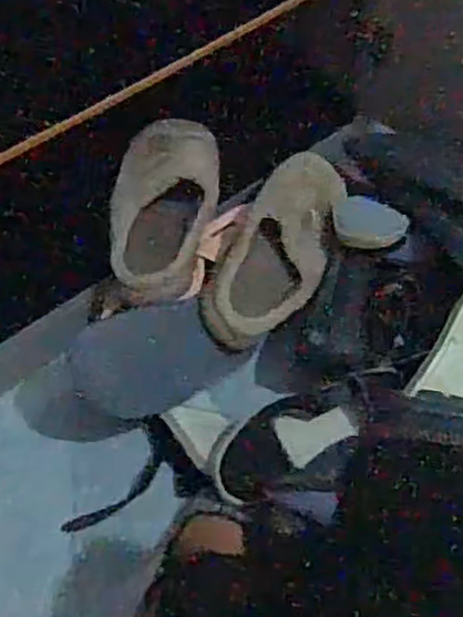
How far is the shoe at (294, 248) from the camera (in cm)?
87.3
